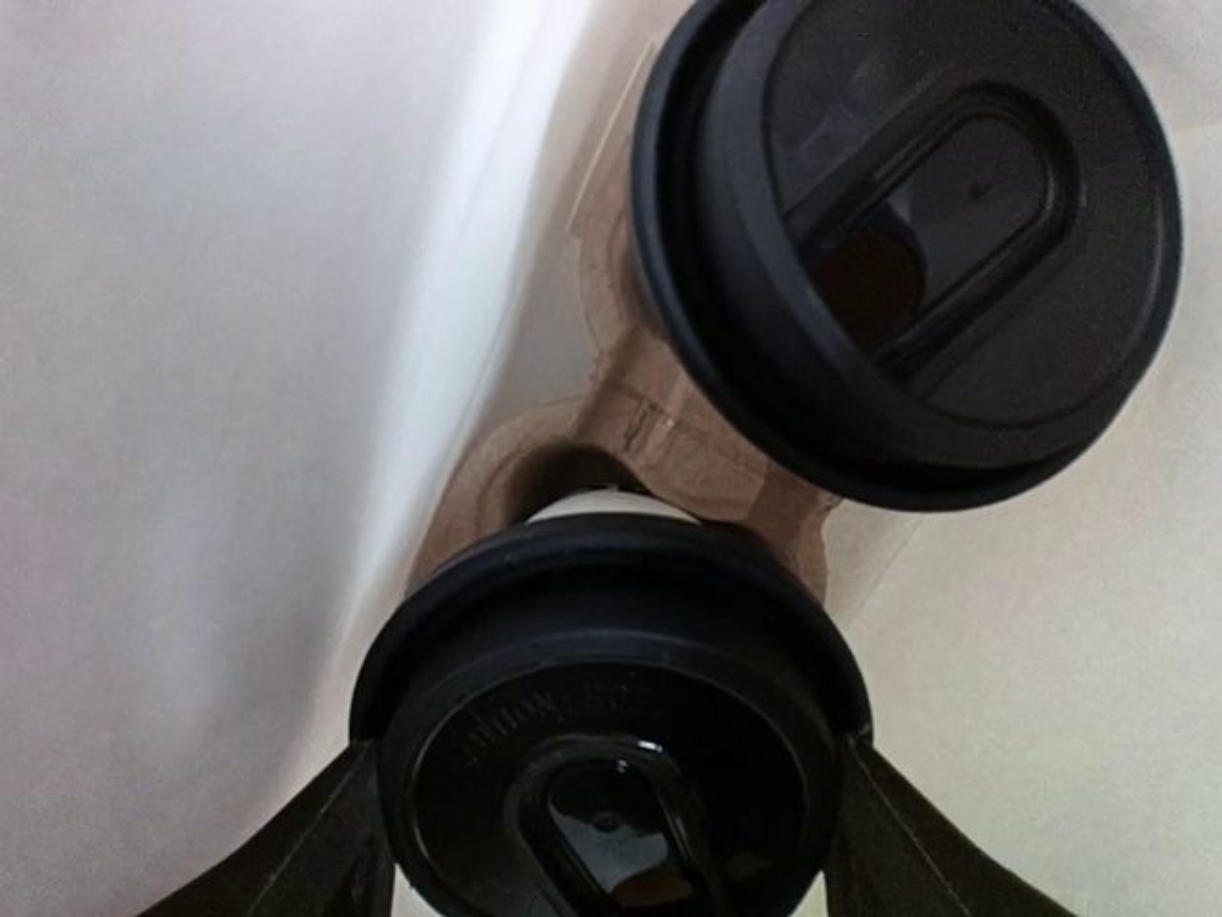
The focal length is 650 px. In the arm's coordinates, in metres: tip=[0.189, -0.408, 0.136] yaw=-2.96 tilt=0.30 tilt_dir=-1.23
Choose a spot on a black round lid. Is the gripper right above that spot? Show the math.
Black round lid: at (621, 692)
Where the gripper would land: (607, 779)
Gap right in the picture ≈ 0.002 m
Gap up in the picture ≈ 0.024 m
Picture right, in the arm's axes = (cos(yaw), sin(yaw)) = (cos(-2.96), sin(-2.96)) = (-0.984, -0.181)
Picture up, in the arm's axes = (-sin(yaw), cos(yaw)) = (0.181, -0.984)
Move = gap right × picture right + gap up × picture up = 0.002 × (-0.984, -0.181) + 0.024 × (0.181, -0.984) = (0.002, -0.024) m
New position = tip + move = (0.189, -0.408) + (0.002, -0.024) = (0.191, -0.432) m
Distance to move = √(0.002² + (-0.024)²) = 0.024 m
Lined up (within 0.02 m)? 0.024 ≥ 0.02, so no
